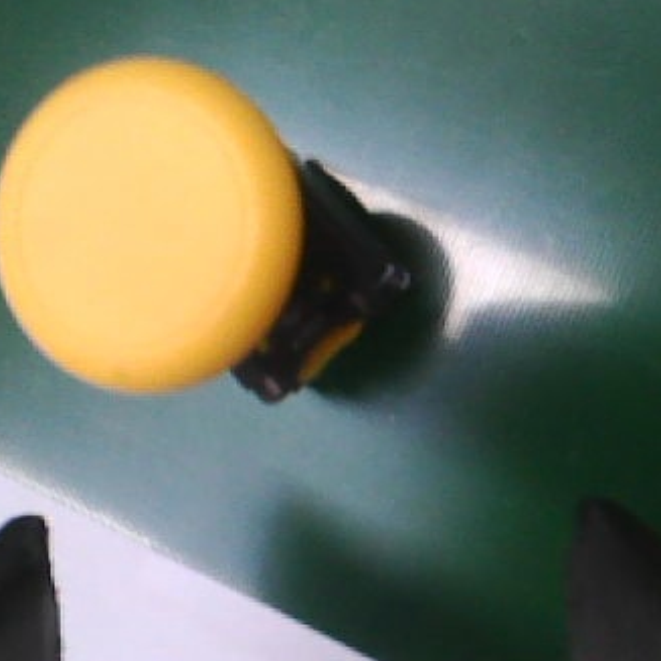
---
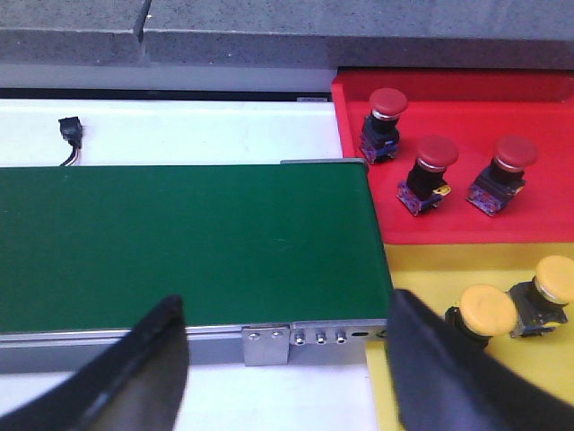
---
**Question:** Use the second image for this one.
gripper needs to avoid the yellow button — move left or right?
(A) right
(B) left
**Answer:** (B)

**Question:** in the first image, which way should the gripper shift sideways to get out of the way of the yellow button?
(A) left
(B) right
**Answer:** (B)

